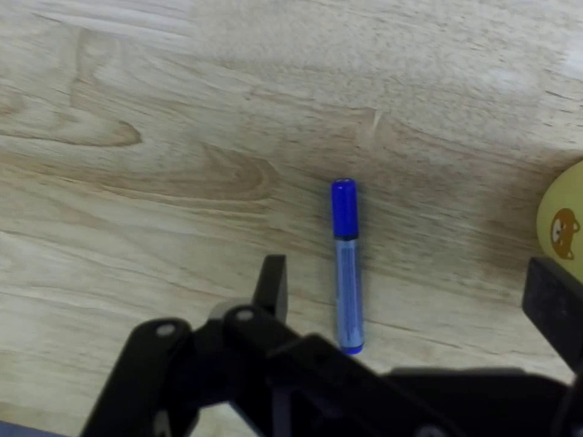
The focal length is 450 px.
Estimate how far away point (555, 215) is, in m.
0.278
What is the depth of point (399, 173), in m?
0.300
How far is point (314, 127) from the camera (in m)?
0.293
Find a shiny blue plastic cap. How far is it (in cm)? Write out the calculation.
Pixel: (343, 186)
Endpoints: (343, 178), (346, 237)
Span in pixels = sqrt((346 - 343)**2 + (237 - 178)**2) = 59 px
Actual span ~ 3.9 cm
Depth = focal length * actual span / span in pixels = 450 * 3.9 / 59 = 29.7 cm
